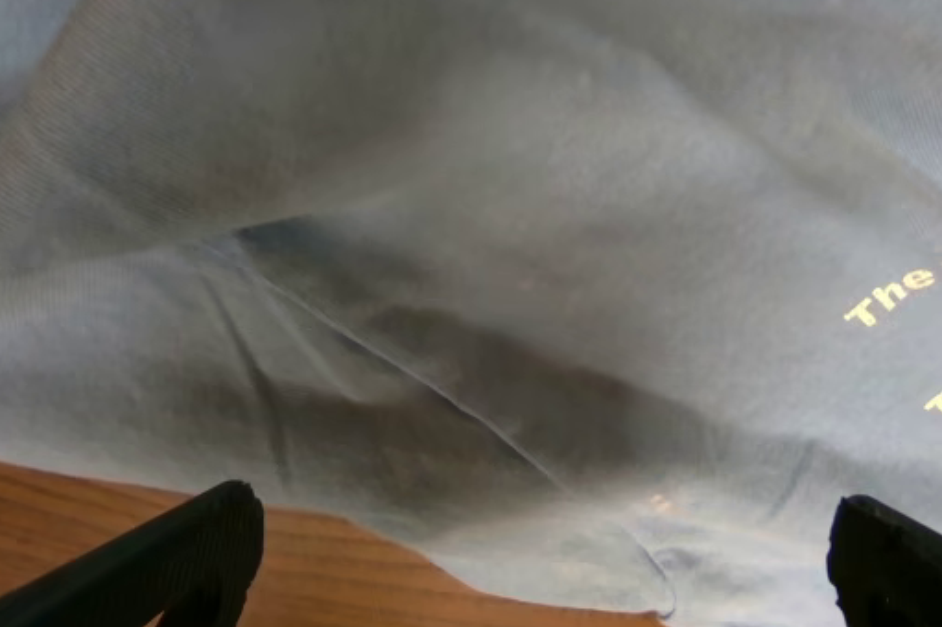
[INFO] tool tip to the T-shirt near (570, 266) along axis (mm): 60
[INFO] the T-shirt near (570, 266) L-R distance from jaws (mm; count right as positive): +6
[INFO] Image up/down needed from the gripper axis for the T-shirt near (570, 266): up
